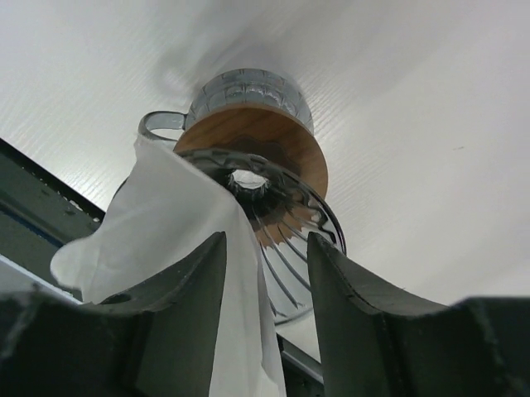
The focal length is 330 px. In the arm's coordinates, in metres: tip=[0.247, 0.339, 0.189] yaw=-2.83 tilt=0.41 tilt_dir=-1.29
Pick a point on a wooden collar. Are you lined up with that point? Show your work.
Wooden collar: at (265, 141)
Going straight down, the gripper lands at: (265, 177)
Error right in the image ~ 0.000 m
Error up in the image ~ 0.027 m
Image right, in the arm's axes = (cos(yaw), sin(yaw)) = (cos(-2.83), sin(-2.83)) = (-0.952, -0.307)
Image up, in the arm's axes = (-sin(yaw), cos(yaw)) = (0.307, -0.952)
Move = error right * image right + error up * image up = 0.000 * (-0.952, -0.307) + 0.027 * (0.307, -0.952) = (0.008, -0.026) m
Target = tip + move = (0.247, 0.339) + (0.008, -0.026) = (0.255, 0.313) m
Length of the move = sqrt(0.008**2 + (-0.026)**2) = 0.027 m
Lined up (within 0.02 m)? 0.027 >= 0.02, so no
